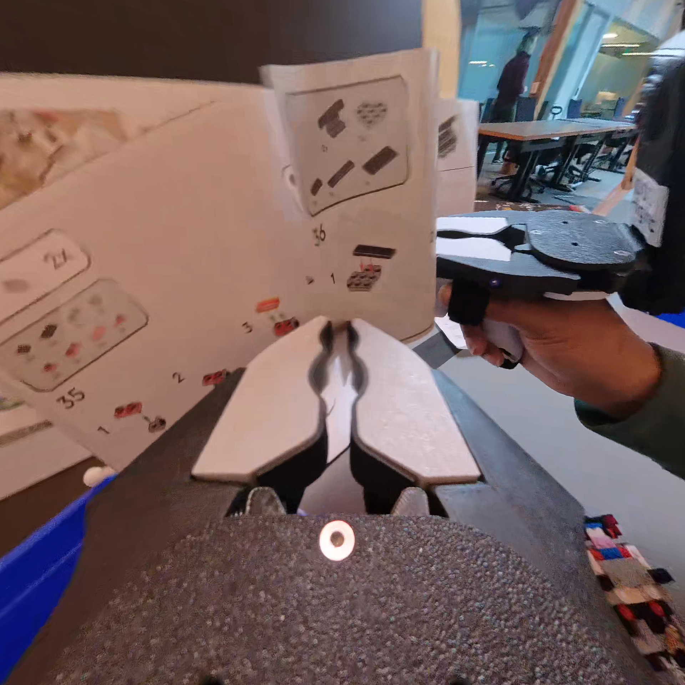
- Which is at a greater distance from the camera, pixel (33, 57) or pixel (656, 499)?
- Pixel (656, 499)
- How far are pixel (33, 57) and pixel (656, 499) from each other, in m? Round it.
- Roughly 0.52 m
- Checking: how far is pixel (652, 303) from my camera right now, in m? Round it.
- Roughly 0.16 m
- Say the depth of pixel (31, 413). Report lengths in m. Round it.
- Roughly 0.29 m
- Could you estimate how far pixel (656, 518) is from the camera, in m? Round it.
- Roughly 0.27 m
